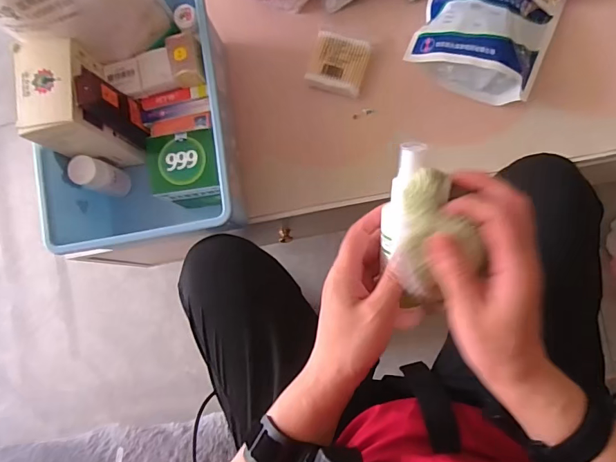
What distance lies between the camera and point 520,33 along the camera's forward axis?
0.538 m

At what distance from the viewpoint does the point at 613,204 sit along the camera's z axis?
2.702 ft

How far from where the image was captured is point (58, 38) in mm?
526

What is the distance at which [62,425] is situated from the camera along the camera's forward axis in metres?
1.052

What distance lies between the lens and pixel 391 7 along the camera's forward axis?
2.046 ft

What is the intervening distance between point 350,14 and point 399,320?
484 mm

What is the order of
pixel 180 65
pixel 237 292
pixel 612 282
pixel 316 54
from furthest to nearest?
1. pixel 612 282
2. pixel 316 54
3. pixel 180 65
4. pixel 237 292

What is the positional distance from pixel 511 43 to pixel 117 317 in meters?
0.974

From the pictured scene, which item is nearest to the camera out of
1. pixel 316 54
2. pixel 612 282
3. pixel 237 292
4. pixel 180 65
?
pixel 237 292

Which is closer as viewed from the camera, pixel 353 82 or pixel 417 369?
pixel 417 369

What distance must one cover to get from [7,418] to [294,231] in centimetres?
86.1

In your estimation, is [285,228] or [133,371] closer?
[285,228]

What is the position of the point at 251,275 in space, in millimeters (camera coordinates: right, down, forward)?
(-66, 56, 513)

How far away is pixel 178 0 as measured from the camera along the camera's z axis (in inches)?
22.34

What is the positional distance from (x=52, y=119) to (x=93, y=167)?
0.071m

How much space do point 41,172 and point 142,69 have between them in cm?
17.8

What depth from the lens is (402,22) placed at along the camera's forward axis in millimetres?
629

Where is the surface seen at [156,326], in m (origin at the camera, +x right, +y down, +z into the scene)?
(-0.353, 0.231, 1.020)

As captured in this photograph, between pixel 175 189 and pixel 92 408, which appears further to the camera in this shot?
pixel 92 408

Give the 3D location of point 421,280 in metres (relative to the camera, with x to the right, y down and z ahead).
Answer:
(0.081, 0.036, 0.290)

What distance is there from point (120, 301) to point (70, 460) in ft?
1.546

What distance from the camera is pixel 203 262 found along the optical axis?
19.61 inches

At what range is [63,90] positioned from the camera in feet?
1.753
